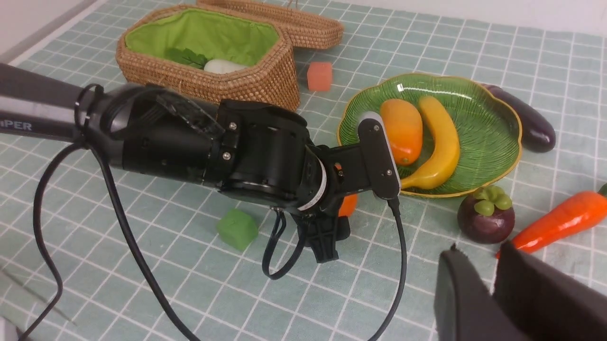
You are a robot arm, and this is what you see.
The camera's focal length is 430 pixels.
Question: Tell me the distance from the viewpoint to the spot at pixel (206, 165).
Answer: The image puts the spot at pixel (206, 165) at a depth of 0.309m.

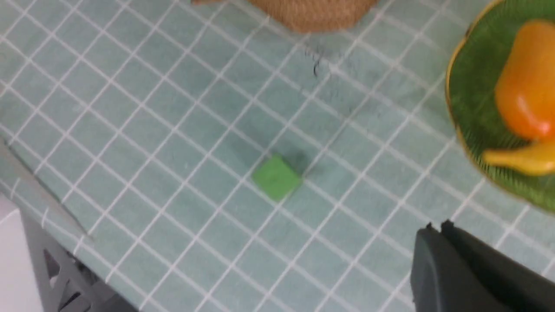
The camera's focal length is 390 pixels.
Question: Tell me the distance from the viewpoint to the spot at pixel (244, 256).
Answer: The image puts the spot at pixel (244, 256) at a depth of 0.405m.

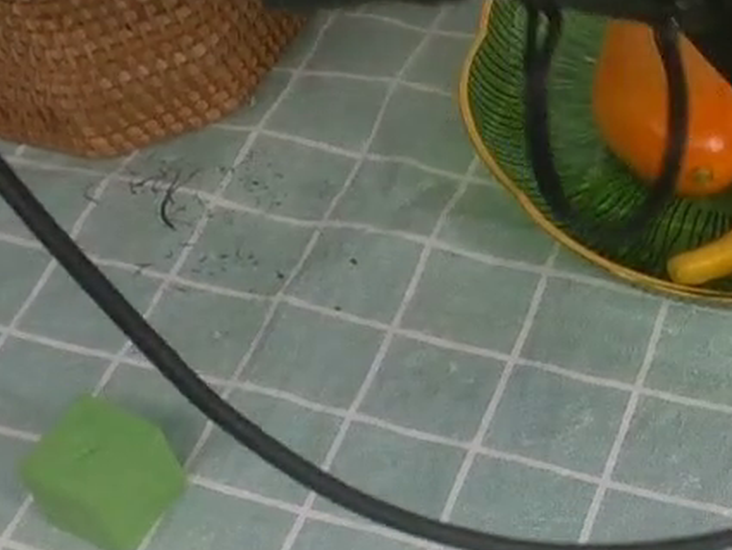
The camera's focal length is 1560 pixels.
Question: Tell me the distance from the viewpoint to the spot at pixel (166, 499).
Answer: The image puts the spot at pixel (166, 499) at a depth of 0.554m.

